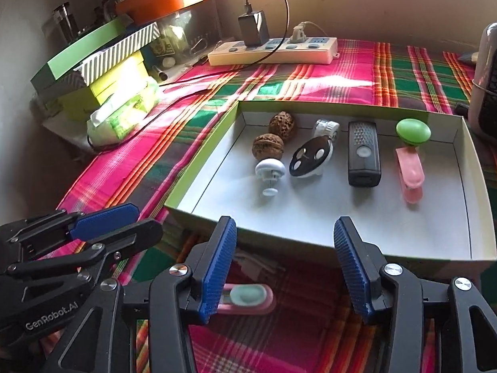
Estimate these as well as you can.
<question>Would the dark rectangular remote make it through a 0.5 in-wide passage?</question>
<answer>No.</answer>
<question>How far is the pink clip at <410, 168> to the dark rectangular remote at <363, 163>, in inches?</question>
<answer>I get 1.5 in.</answer>
